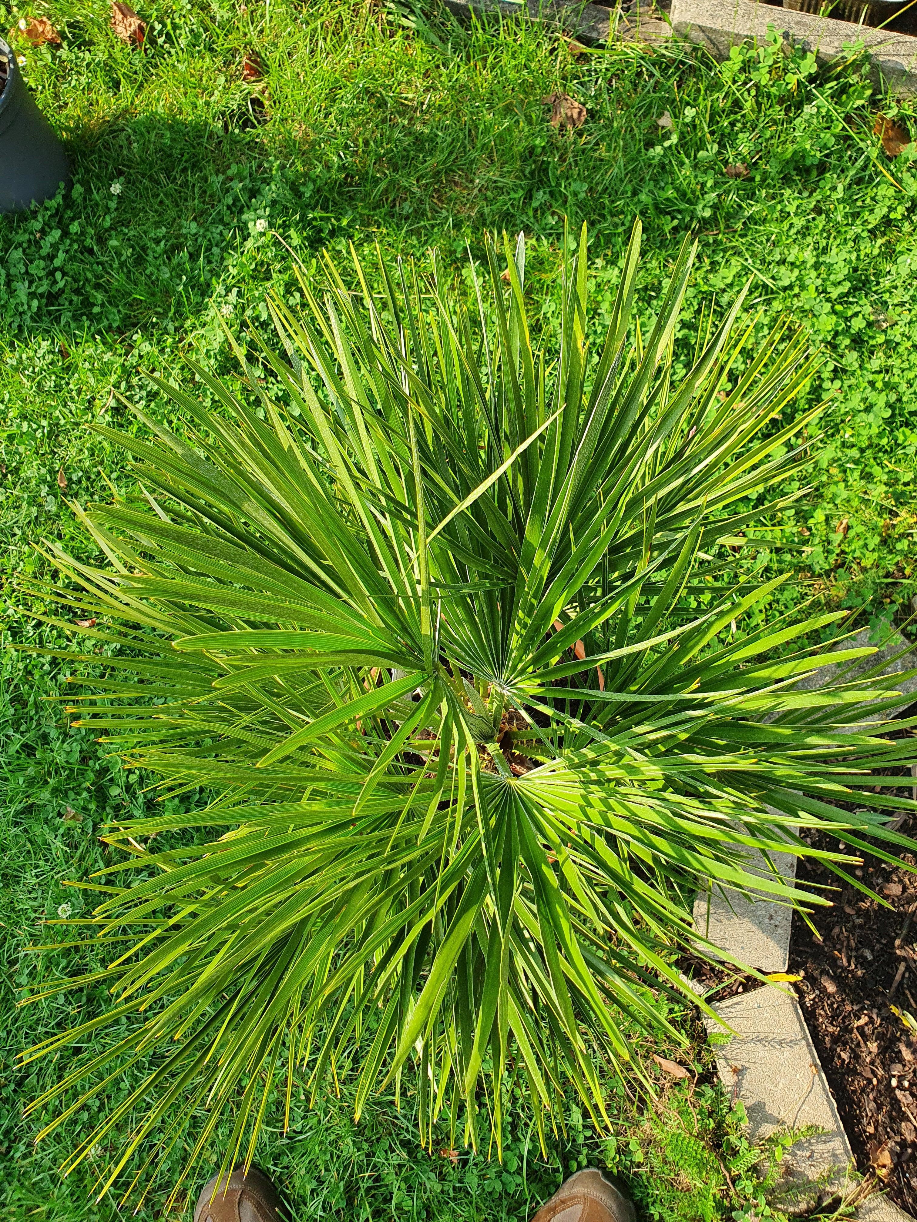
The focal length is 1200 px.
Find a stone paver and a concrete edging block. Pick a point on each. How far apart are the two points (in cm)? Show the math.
Stone paver: at (750, 922), depth ≈ 124.4 cm
Concrete edging block: at (783, 1083), depth ≈ 120.7 cm
Offset across the image ≈ 15.5 cm
Depth offset = 124.4 - 120.7 = 3.7 cm
Distance = √(offset across the image² + depth offset²) = √(15.5² + 3.7²) = 15.9 cm
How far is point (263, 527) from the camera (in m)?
0.805
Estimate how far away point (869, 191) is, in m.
1.440
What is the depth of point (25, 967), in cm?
132.6
